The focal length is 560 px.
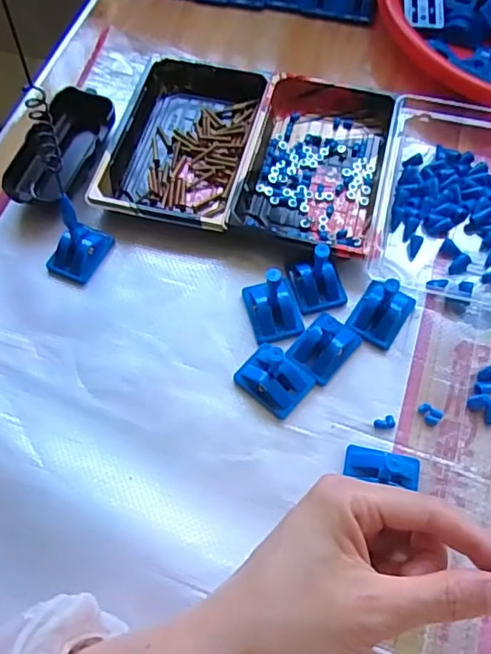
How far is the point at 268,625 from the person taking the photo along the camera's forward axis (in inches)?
8.89

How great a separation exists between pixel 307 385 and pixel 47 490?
17.4cm

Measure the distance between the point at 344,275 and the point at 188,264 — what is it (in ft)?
0.376

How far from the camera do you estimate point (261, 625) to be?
226mm

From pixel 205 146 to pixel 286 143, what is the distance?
2.60 inches

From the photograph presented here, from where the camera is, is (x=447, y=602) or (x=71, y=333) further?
(x=71, y=333)

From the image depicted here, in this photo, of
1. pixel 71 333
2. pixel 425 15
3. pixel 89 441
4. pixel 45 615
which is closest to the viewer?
pixel 45 615

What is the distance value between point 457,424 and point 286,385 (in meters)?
0.110

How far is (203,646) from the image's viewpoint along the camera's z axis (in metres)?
0.227

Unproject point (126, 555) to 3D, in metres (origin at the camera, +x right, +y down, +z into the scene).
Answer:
(-0.069, 0.133, 0.325)

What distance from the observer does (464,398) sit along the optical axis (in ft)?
1.192

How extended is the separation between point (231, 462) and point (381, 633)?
5.73 inches

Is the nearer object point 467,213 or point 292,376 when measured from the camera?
point 292,376

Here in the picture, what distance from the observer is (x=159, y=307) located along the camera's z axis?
0.400 m

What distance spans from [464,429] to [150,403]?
7.92 inches

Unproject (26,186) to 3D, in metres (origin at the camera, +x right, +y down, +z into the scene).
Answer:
(-0.171, -0.109, 0.438)

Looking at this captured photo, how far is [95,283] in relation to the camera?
0.412 meters

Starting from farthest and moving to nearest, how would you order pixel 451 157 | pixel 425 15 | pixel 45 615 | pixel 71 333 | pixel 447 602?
pixel 425 15 → pixel 451 157 → pixel 71 333 → pixel 45 615 → pixel 447 602

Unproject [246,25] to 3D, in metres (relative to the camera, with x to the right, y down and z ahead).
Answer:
(0.001, -0.293, 0.548)

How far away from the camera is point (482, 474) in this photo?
1.119 ft

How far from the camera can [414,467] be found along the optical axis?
338mm

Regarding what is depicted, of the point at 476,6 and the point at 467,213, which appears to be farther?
the point at 476,6

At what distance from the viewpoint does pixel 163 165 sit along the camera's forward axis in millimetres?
456
